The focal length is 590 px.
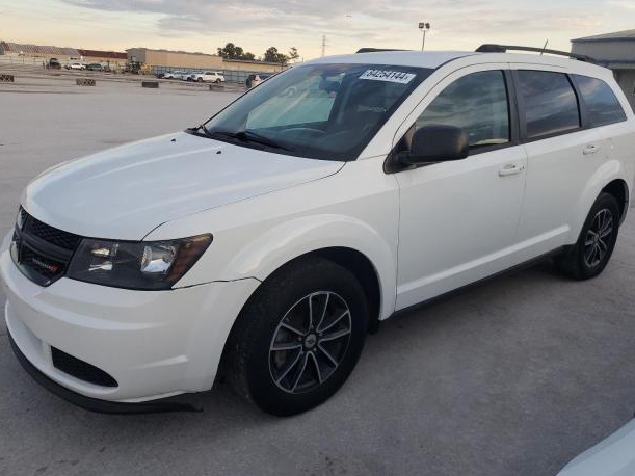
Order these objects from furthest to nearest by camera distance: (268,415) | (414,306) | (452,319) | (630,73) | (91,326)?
(630,73), (452,319), (414,306), (268,415), (91,326)

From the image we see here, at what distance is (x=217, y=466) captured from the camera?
2.56 meters

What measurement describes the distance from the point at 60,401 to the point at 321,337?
1353 mm

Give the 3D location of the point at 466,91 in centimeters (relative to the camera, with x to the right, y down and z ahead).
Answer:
(90, -88, 354)

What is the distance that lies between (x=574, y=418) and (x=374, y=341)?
48.8 inches

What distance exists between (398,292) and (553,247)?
5.74ft

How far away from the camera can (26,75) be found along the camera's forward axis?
156 ft

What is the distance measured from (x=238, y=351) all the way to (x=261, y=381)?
203 mm

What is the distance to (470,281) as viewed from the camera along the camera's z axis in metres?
3.72

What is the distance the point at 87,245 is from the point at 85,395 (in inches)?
24.9

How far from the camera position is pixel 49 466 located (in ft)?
8.22

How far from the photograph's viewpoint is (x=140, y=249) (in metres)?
2.36

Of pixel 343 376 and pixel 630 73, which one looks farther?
pixel 630 73

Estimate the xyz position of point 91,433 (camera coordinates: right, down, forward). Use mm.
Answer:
(-1055, 916, 2743)

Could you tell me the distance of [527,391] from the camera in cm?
325

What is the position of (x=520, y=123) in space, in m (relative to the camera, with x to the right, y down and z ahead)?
(1.34, -0.76, 3.86)

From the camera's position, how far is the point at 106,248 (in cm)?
239

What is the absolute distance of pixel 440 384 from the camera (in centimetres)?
328

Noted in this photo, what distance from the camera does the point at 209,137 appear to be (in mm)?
3655

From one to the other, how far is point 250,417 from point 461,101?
2.18m

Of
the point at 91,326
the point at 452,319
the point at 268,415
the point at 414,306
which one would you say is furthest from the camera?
the point at 452,319

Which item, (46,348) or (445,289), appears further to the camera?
(445,289)
